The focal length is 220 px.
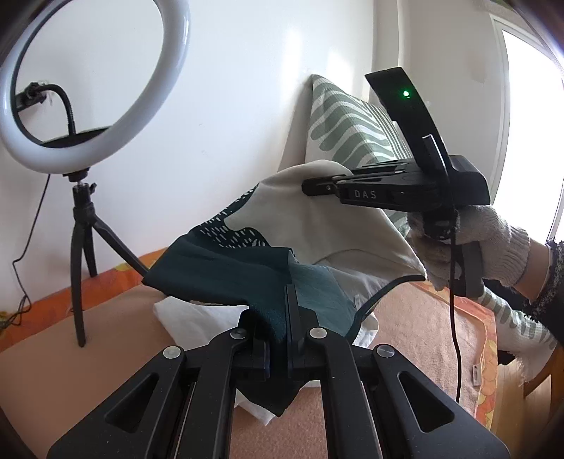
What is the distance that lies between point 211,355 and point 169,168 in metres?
0.36

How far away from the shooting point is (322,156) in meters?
0.53

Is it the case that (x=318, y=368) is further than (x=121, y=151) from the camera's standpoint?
No

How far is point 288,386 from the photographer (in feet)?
0.30

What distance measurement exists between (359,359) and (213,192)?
1.439 ft

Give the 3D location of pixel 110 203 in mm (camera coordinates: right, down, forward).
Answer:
(-281, -53, 278)

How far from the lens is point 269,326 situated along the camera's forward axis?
0.273 feet

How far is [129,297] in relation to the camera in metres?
0.26

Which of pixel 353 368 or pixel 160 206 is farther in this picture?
pixel 160 206

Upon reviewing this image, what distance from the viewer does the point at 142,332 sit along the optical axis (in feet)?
0.71

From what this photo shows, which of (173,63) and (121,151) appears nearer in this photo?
(173,63)

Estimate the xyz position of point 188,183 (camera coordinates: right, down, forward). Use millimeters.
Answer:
(-175, -102, 386)

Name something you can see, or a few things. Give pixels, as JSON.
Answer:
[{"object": "beige bed cover", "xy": [71, 360]}, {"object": "folded white shirt", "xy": [197, 314]}]

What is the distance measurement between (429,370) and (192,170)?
520 millimetres

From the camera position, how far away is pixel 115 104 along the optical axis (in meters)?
0.21

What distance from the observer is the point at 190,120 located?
1.076 feet

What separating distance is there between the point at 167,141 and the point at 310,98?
432 mm

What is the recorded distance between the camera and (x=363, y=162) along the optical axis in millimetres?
466
